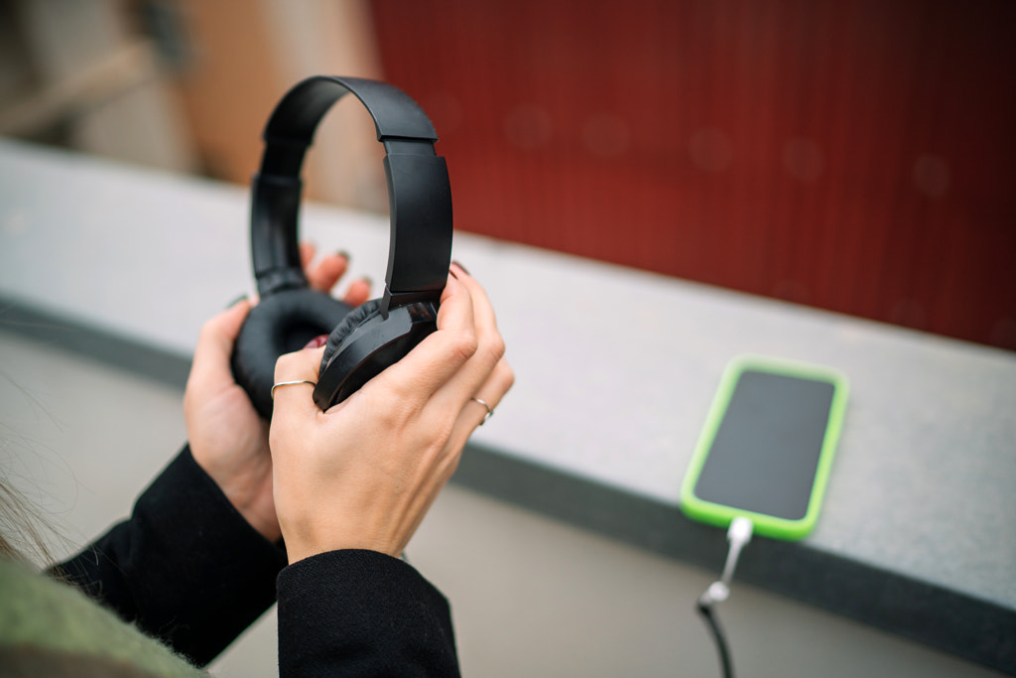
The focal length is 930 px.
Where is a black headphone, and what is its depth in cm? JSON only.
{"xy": [406, 246], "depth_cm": 45.1}
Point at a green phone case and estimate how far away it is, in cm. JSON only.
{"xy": [713, 427], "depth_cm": 61.3}
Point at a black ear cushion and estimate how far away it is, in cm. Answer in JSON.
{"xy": [280, 338], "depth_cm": 56.2}
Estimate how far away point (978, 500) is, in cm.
55.4
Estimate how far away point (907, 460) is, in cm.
58.6
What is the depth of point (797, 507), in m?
0.545
